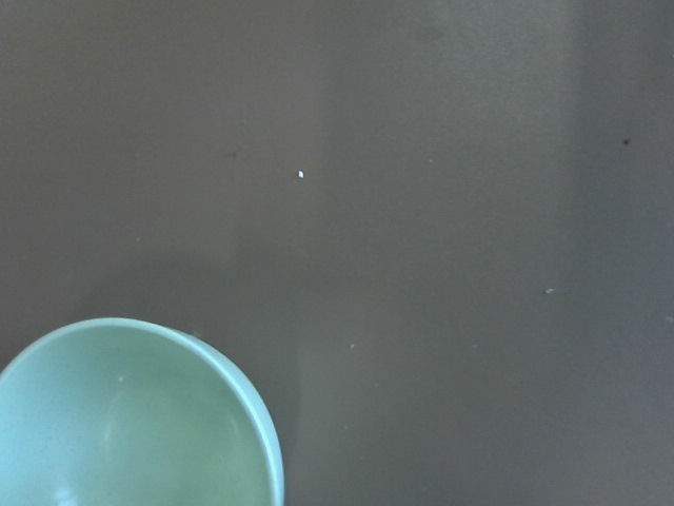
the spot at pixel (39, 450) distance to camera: 22.0 cm.
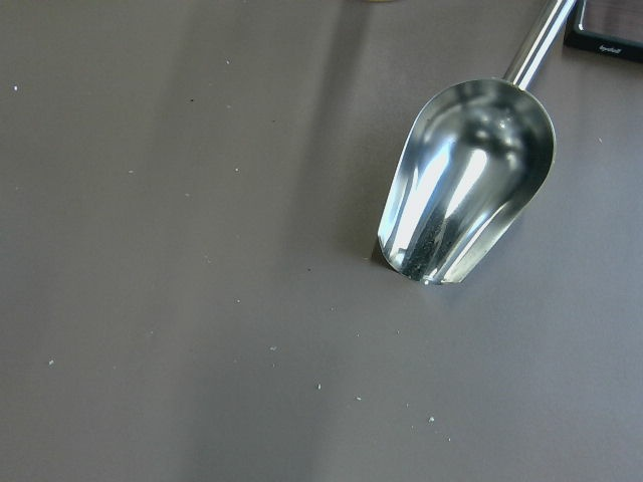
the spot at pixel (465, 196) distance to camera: 32.7 cm.
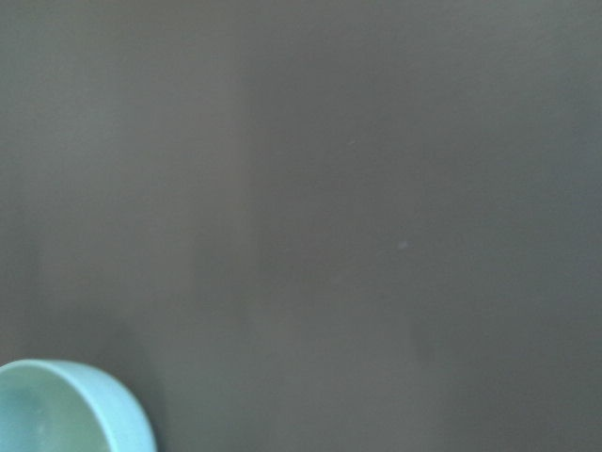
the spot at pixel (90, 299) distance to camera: 29.3 cm.
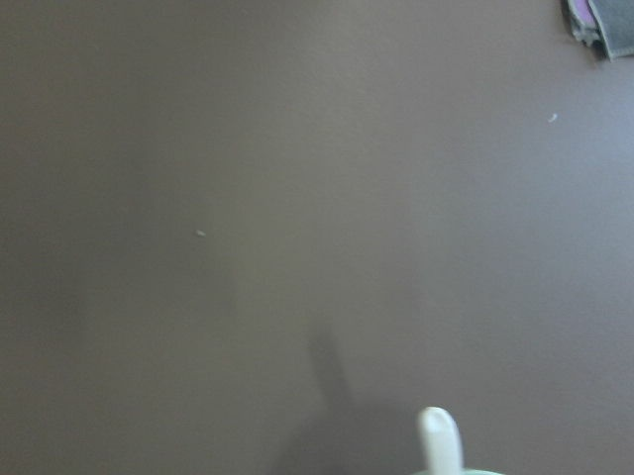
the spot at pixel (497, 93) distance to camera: 35.8 cm.
